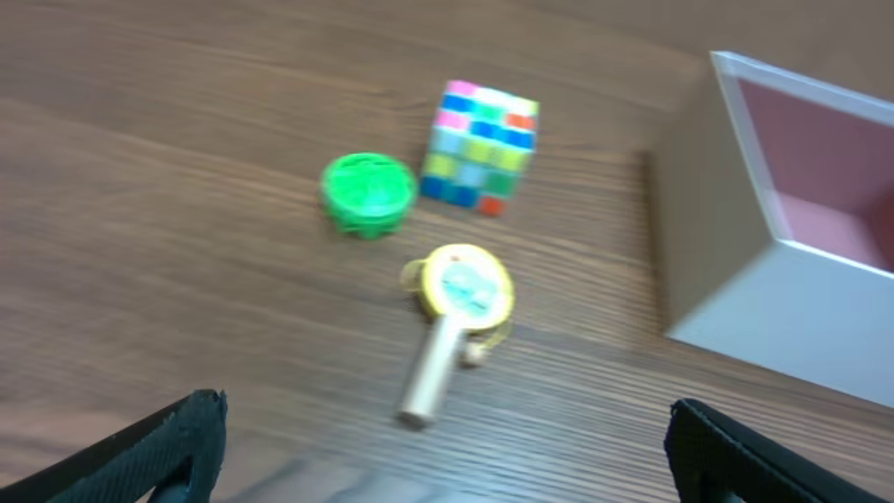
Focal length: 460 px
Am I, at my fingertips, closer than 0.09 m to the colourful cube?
no
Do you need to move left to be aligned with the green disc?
yes
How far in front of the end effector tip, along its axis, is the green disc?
0.188 m
